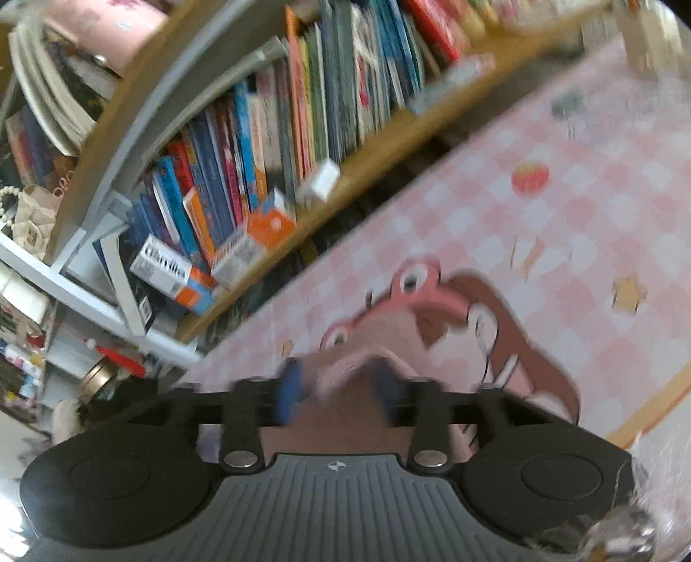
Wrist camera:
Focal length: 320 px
From where the picture was taken, the spot at 408,316 is about 25.8 cm away.
The distance between the lens and the spot at 116,57 is 21.2 cm.
Looking at the spot at 233,367 and the spot at 126,464, what sits nearer the lens is the spot at 126,464.
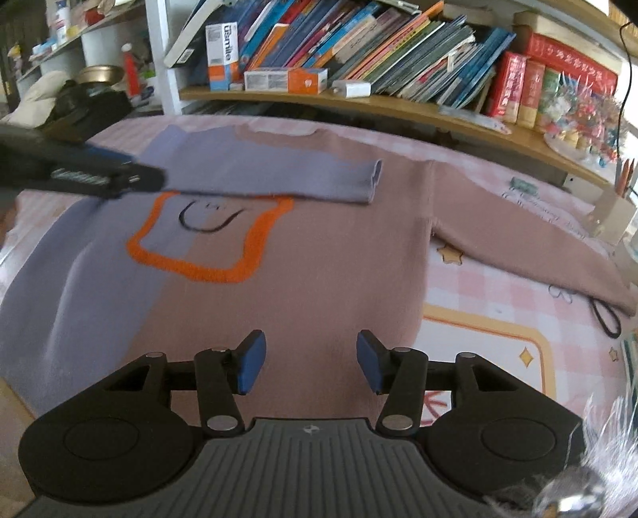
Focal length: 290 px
From where the picture was taken, the spot at 107,134 is about 51.5 cm away.
The distance between the lens and the spot at 172,332 is 18.2 cm.
Looking at the spot at 368,218 and the spot at 176,87, what sits nearer the lens is the spot at 368,218.
